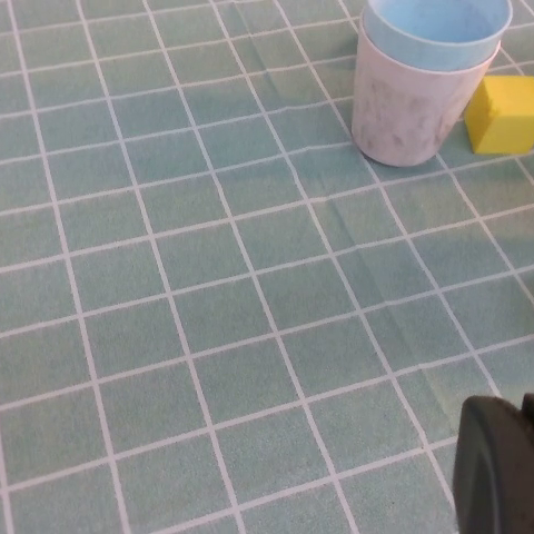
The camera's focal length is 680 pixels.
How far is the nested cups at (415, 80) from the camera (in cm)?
37.3
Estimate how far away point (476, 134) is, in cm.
43.4
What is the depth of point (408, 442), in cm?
32.7
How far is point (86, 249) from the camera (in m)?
0.38
